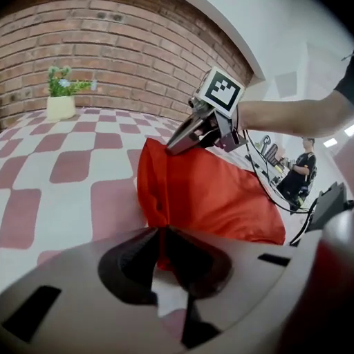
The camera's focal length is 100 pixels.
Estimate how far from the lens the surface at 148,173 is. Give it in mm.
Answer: about 158 mm
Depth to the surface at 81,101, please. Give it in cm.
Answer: about 29.1 cm
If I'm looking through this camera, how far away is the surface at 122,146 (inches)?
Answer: about 8.3 in
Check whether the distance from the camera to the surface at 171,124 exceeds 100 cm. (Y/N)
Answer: N
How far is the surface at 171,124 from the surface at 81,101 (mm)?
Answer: about 463 mm
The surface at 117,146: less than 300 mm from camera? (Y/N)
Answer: Y
